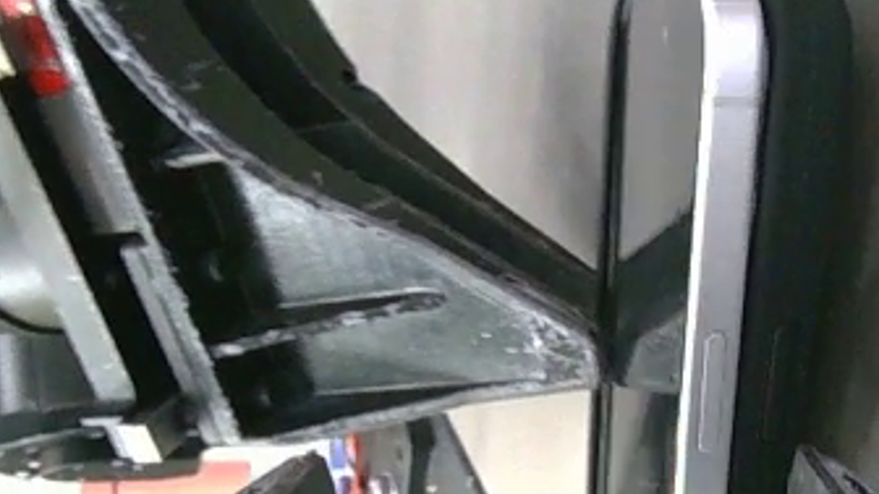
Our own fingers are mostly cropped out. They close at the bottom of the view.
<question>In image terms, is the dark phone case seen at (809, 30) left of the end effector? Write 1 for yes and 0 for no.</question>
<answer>0</answer>
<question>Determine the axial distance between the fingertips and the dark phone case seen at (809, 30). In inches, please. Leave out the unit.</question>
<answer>1.4</answer>
